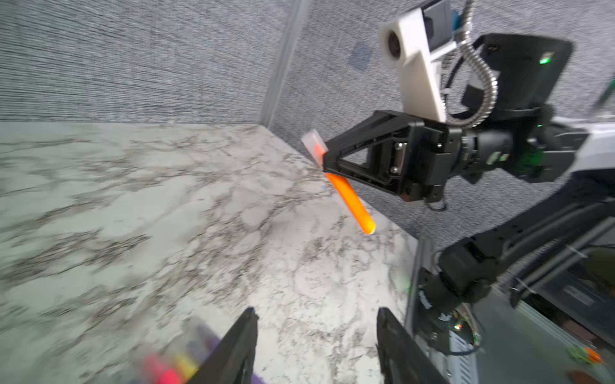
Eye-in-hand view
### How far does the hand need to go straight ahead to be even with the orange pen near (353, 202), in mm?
about 127 mm

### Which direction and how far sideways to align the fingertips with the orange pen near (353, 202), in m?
0.039 m to the right

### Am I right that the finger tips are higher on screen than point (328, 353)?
yes

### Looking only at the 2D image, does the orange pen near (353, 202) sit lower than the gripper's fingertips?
no

